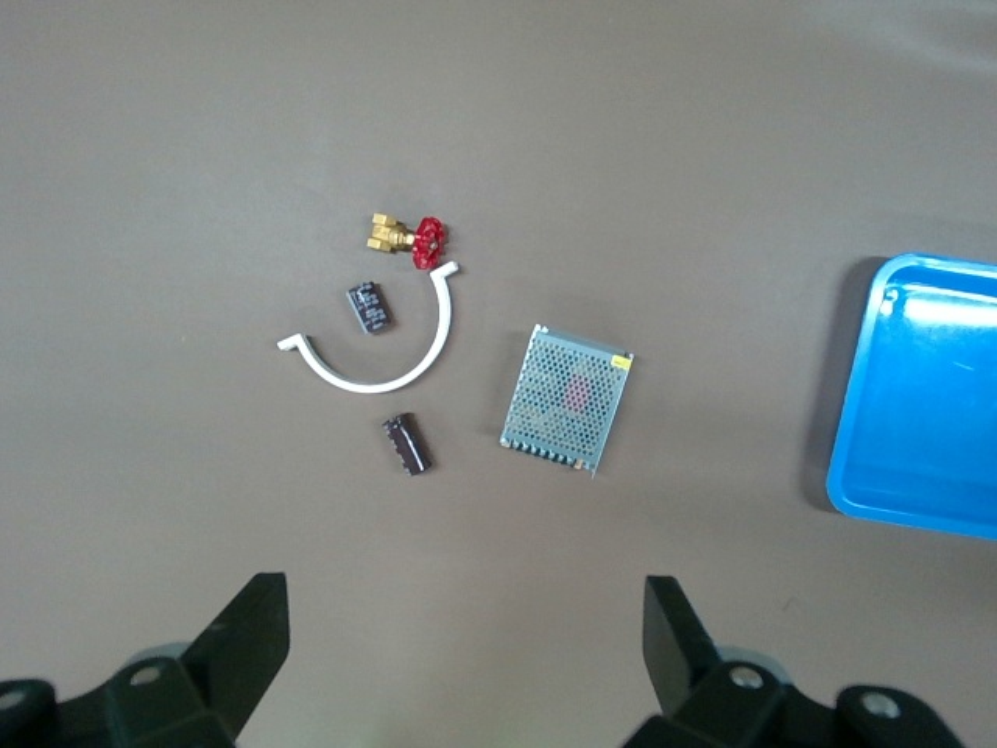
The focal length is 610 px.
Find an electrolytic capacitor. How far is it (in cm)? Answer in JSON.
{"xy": [407, 443], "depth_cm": 62.0}
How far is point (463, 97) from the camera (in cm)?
59.9
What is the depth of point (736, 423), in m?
0.625
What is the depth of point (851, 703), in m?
0.096
